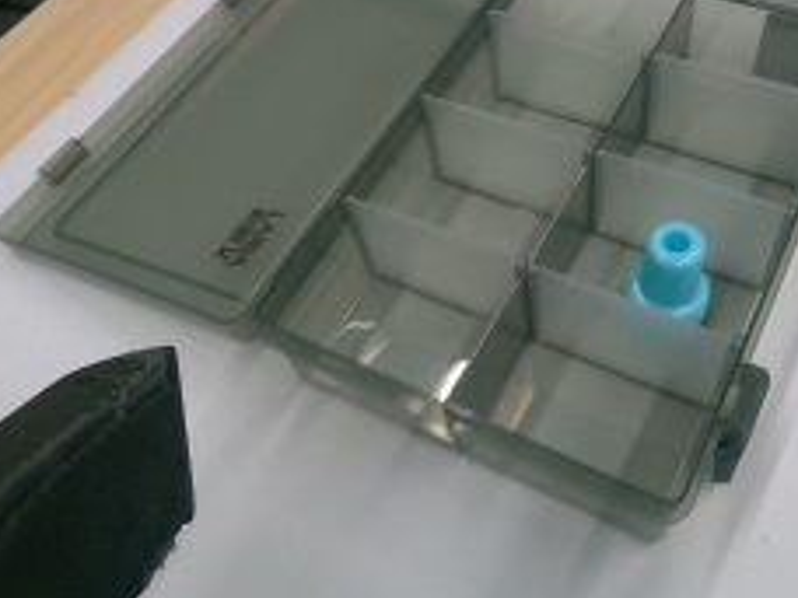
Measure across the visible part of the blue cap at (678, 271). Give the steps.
Real size ≈ 2.0 cm
Endpoints: (635, 271), (705, 271)
Apparent size = 705 − 635 = 70 px
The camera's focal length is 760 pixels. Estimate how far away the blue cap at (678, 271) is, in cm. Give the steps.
Distance from the camera = focal length × real size ÷ apparent size = 760 × 2.0 ÷ 70 = 21.7 cm
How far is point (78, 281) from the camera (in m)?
0.28
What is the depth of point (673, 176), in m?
0.23
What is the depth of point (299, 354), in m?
0.22
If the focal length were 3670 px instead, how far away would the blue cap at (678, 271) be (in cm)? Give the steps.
Distance from the camera = focal length × real size ÷ apparent size = 3670 × 2.0 ÷ 70 = 104.9 cm
